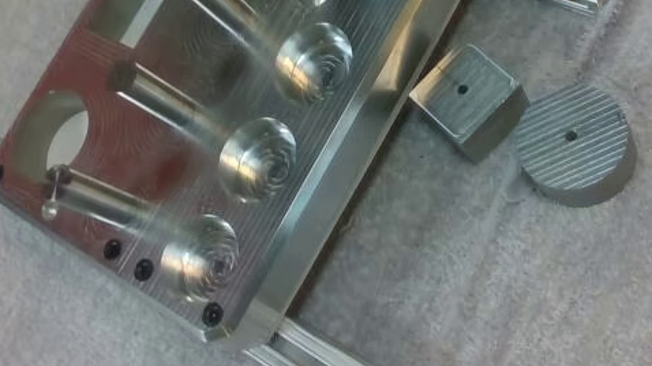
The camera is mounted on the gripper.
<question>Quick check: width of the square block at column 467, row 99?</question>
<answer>4.8 cm or so.</answer>
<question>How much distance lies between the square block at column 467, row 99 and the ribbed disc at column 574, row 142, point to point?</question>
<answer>Roughly 5.6 cm in a straight line.</answer>
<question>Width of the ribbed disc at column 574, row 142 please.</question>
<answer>About 4.9 cm, judging by the image.</answer>
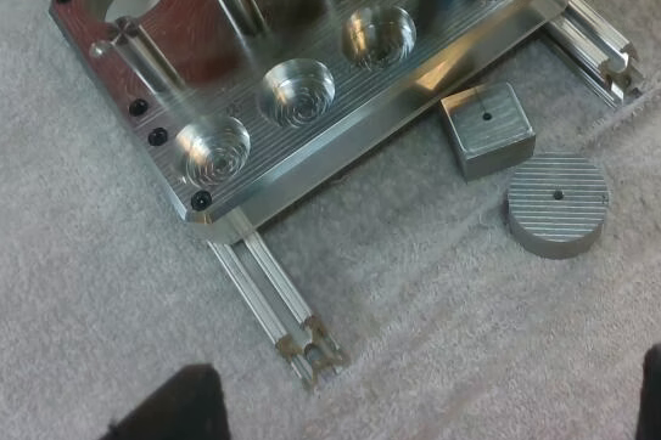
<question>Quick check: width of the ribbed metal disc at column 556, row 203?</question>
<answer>4.9 cm or so.</answer>
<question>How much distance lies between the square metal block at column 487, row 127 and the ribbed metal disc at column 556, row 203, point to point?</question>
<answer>Roughly 5.6 cm in a straight line.</answer>
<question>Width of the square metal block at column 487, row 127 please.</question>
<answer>About 4.2 cm, judging by the image.</answer>
